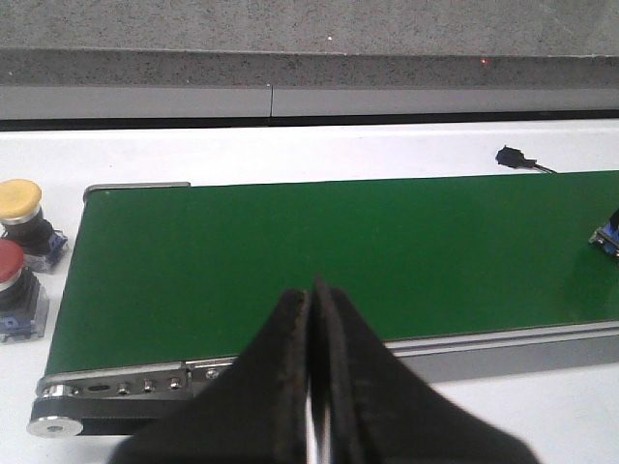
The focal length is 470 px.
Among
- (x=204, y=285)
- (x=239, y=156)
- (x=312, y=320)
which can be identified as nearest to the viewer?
(x=312, y=320)

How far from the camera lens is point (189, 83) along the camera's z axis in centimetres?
50.1

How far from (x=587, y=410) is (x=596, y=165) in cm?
31.7

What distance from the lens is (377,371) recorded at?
78 millimetres

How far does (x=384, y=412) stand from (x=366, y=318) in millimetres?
250

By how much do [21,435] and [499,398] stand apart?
32.8cm

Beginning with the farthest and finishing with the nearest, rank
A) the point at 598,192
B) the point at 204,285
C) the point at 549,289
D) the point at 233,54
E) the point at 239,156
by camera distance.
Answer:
the point at 239,156
the point at 233,54
the point at 598,192
the point at 549,289
the point at 204,285

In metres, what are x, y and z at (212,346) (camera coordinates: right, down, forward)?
(-0.059, 0.082, 0.288)

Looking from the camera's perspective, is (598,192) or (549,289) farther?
(598,192)

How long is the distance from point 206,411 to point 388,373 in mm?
30

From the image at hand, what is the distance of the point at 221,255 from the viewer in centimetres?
33.5

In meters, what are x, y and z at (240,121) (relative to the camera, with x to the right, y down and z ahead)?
(-0.082, -0.105, 0.557)

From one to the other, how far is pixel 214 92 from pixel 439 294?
0.331 meters

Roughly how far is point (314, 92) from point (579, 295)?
0.337 meters

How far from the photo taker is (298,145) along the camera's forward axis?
0.539m

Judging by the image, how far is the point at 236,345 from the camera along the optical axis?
0.290 meters

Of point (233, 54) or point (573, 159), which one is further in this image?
point (573, 159)

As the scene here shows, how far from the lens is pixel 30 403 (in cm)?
32.1

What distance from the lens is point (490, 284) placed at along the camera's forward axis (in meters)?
0.337

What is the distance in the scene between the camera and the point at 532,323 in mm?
318

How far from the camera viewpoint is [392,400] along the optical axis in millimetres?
70

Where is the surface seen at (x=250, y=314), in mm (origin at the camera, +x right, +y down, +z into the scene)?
(-39, 67, 305)

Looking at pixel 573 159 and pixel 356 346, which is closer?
pixel 356 346
